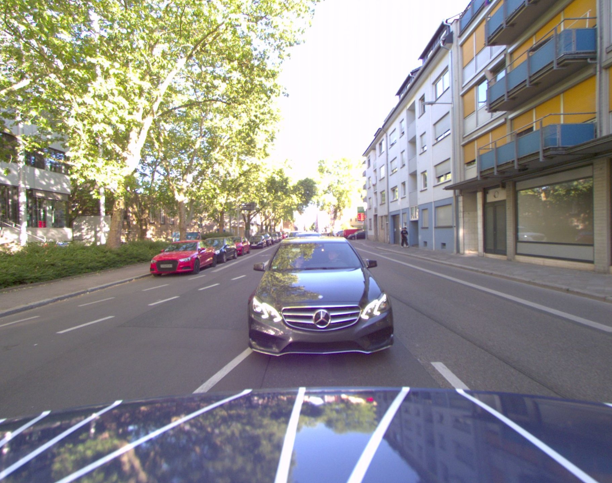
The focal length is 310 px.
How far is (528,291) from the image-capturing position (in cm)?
840

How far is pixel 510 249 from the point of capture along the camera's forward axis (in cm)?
1318

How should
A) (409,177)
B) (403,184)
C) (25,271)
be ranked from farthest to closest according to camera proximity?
(403,184), (409,177), (25,271)

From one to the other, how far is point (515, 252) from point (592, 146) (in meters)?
5.70

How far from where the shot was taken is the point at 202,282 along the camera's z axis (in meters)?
11.1

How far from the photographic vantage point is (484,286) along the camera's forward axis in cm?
921

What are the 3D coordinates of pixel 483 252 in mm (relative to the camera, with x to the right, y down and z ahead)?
(8751, 527, 15226)

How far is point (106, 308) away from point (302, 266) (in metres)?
5.33

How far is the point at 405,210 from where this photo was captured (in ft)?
88.9

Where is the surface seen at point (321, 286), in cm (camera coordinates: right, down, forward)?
(20, 61, 419)

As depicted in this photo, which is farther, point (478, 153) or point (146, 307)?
point (478, 153)

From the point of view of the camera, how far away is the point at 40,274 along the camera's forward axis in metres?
10.2

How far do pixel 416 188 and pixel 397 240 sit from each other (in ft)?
22.2

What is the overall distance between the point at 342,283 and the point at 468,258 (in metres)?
13.8

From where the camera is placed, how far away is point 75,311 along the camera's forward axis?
7.40 m

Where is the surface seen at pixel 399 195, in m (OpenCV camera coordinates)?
(8.78, -4.35, 28.89)

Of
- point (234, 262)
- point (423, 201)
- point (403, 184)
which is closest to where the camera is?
point (234, 262)

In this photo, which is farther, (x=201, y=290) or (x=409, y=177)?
(x=409, y=177)

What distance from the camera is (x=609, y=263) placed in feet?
29.4

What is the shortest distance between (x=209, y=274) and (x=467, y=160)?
47.6 feet

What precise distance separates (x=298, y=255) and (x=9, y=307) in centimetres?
767

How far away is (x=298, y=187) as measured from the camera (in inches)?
1941

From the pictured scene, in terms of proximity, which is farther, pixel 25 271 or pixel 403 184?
pixel 403 184
